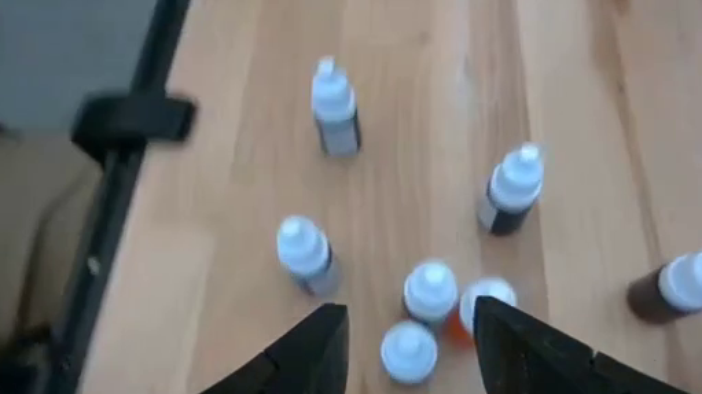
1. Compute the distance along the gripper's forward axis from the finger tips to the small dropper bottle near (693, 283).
~3 centimeters
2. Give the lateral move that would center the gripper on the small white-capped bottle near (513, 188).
4 centimeters right
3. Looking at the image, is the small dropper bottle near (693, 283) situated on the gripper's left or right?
right
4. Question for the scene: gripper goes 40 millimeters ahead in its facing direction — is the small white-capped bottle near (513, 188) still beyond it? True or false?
true
